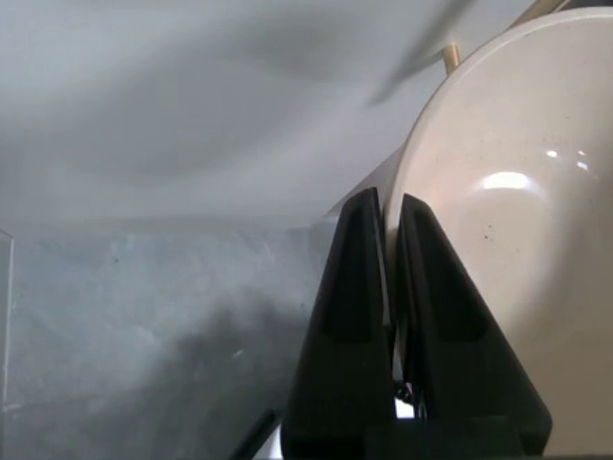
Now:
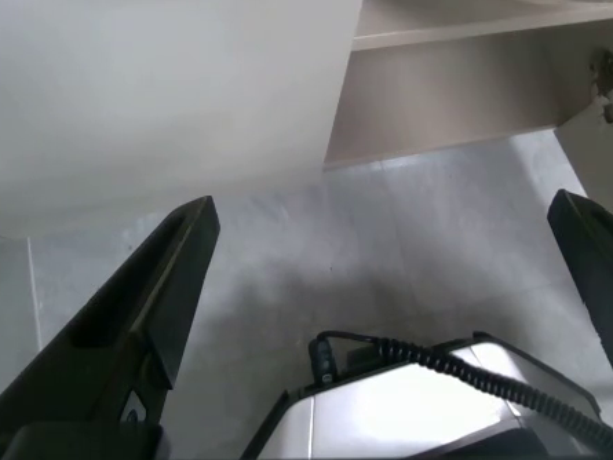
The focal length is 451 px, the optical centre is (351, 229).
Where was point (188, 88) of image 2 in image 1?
[272, 154]
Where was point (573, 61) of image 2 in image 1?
hidden
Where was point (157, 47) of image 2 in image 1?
[277, 129]
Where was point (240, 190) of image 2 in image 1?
[241, 225]
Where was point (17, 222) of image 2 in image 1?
[33, 225]
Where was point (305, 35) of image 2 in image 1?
[378, 136]
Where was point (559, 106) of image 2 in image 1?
hidden
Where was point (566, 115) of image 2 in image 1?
hidden
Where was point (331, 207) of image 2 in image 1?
[308, 249]
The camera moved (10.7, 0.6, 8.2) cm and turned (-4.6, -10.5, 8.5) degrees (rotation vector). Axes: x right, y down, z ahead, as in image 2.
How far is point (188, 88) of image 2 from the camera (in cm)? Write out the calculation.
In image 1: (272, 154)
Lens distortion: small
Corrected for the turn = (272, 154) rotated by (4.6, 10.5, -8.5) degrees = (342, 124)
Disparity in x = 342 - 188 = 154 px
Pixels from centre = 342 - 351 = -9 px
Depth = (focal length · move right - pixels from centre · move ahead) / disparity = (451 · 10.7 - (-9) · 8.2) / 154 = (4825.7 - (-73.8)) / 154 = 4899.5 / 154 = 31.8 cm
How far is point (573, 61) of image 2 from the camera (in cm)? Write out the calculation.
In image 1: hidden, so can't triangulate
Depth ≈ 63.3 cm
